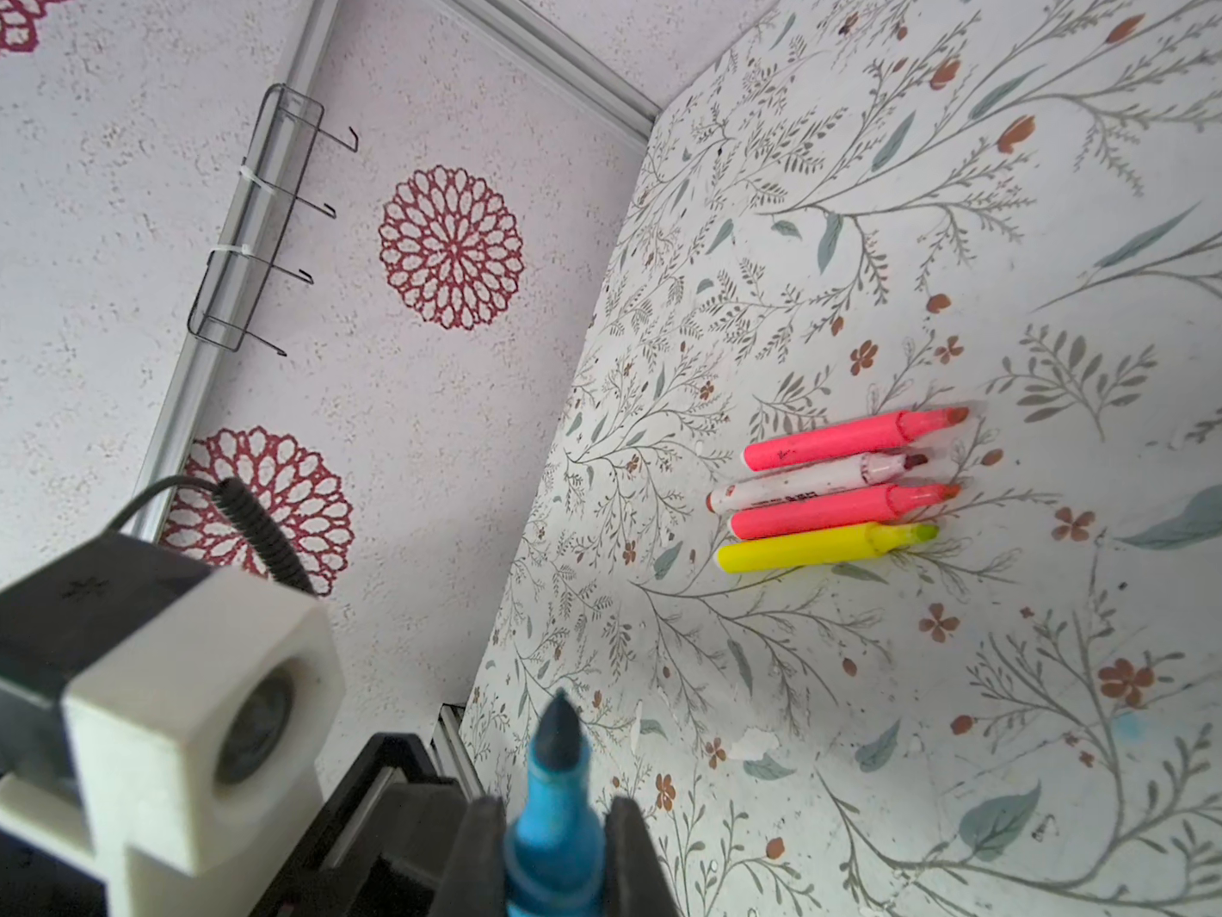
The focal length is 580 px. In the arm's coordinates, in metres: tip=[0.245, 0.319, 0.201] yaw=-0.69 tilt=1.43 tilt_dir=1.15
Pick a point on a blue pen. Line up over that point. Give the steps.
Blue pen: at (554, 859)
Going straight down, the gripper lands at: (550, 831)
Error right in the picture ≈ 0.018 m
Error up in the picture ≈ -0.010 m
Picture right, in the arm's axes = (cos(yaw), sin(yaw)) = (cos(-0.69), sin(-0.69)) = (0.771, -0.637)
Picture up, in the arm's axes = (-sin(yaw), cos(yaw)) = (0.637, 0.771)
Move = error right · picture right + error up · picture up = 0.018 · (0.771, -0.637) + (-0.010) · (0.637, 0.771) = (0.008, -0.019) m
New position = tip + move = (0.245, 0.319) + (0.008, -0.019) = (0.253, 0.300) m
Distance to move = √(0.008² + (-0.019)²) = 0.021 m
Already lined up (within 0.02 m)? 0.021 ≥ 0.02, so no
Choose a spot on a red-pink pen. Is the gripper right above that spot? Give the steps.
Red-pink pen: at (831, 509)
Going straight down, the gripper lands at: (550, 831)
Error right in the picture ≈ -0.015 m (measured in the arm's xy plane; from this camera angle, the point appears right of the landing spot)
Error up in the picture ≈ 0.160 m
Picture right, in the arm's axes = (cos(yaw), sin(yaw)) = (cos(-0.69), sin(-0.69)) = (0.771, -0.637)
Picture up, in the arm's axes = (-sin(yaw), cos(yaw)) = (0.637, 0.771)
Move = error right · picture right + error up · picture up = -0.015 · (0.771, -0.637) + 0.160 · (0.637, 0.771) = (0.090, 0.133) m
New position = tip + move = (0.245, 0.319) + (0.090, 0.133) = (0.335, 0.452) m
Distance to move = √(0.090² + 0.133²) = 0.161 m
Lined up (within 0.02 m)? 0.161 ≥ 0.02, so no
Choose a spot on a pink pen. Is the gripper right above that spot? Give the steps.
Pink pen: at (844, 437)
Going straight down, the gripper lands at: (550, 831)
Error right in the picture ≈ 0.006 m
Error up in the picture ≈ 0.186 m
Picture right, in the arm's axes = (cos(yaw), sin(yaw)) = (cos(-0.69), sin(-0.69)) = (0.771, -0.637)
Picture up, in the arm's axes = (-sin(yaw), cos(yaw)) = (0.637, 0.771)
Move = error right · picture right + error up · picture up = 0.006 · (0.771, -0.637) + 0.186 · (0.637, 0.771) = (0.123, 0.140) m
New position = tip + move = (0.245, 0.319) + (0.123, 0.140) = (0.368, 0.459) m
Distance to move = √(0.123² + 0.140²) = 0.186 m
Lined up (within 0.02 m)? 0.186 ≥ 0.02, so no
